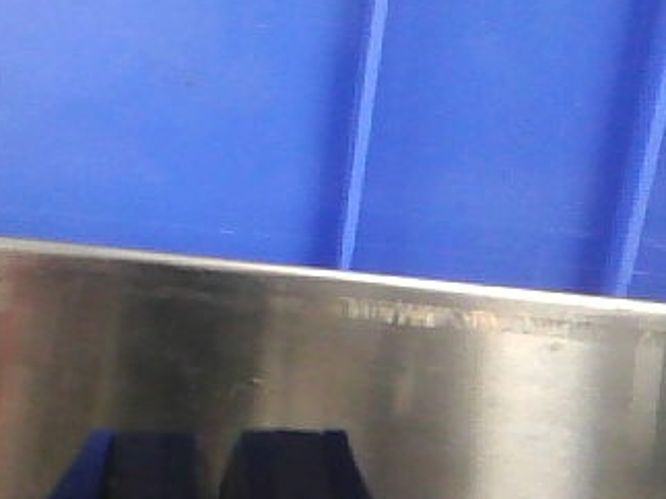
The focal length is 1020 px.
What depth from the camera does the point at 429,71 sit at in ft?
0.769

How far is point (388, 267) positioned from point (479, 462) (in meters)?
0.047

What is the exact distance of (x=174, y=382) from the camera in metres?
0.225

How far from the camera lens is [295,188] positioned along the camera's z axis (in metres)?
0.240

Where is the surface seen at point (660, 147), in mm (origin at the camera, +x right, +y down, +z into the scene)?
(73, -23, 244)

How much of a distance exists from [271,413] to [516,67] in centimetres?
9.5

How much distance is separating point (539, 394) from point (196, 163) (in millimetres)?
92

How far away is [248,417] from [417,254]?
0.054 meters

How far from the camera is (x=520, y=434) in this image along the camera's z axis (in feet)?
0.772

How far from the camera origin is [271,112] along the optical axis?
234 mm

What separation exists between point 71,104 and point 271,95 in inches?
1.80

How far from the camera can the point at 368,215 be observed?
24.0cm

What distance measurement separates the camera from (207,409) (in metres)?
0.227

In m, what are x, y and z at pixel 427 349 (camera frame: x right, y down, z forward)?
(0.020, 0.022, 0.230)

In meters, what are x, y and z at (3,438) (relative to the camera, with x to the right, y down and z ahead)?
(-0.073, 0.042, 0.223)

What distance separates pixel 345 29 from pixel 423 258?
0.056 meters

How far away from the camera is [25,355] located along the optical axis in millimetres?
220

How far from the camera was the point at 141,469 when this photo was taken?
0.337 ft
